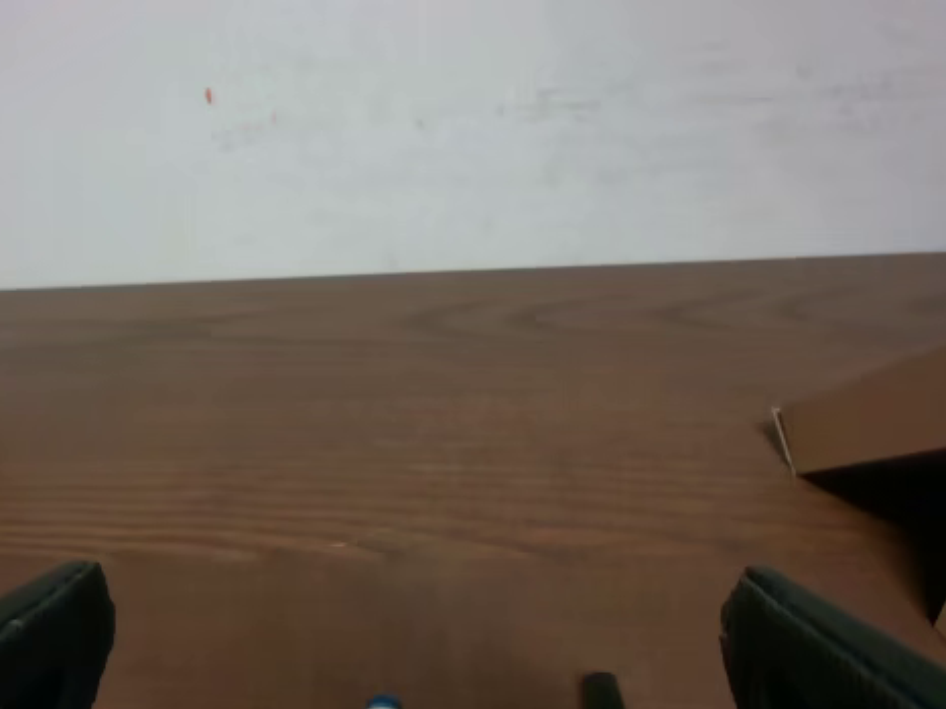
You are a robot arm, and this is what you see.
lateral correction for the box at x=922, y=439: right
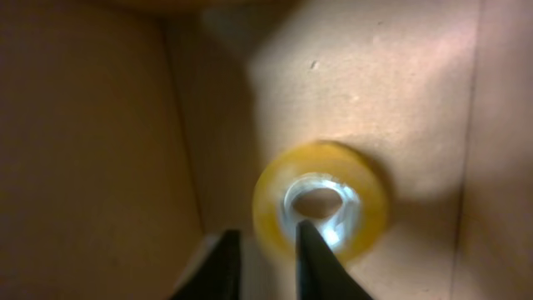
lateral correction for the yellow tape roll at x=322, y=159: right
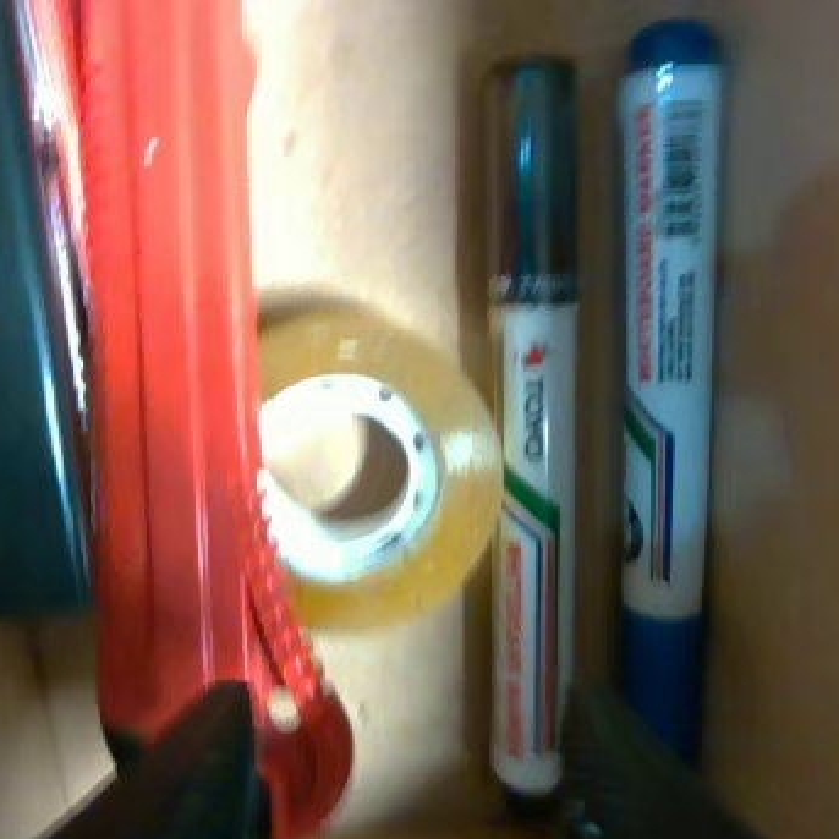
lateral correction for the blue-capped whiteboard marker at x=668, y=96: right
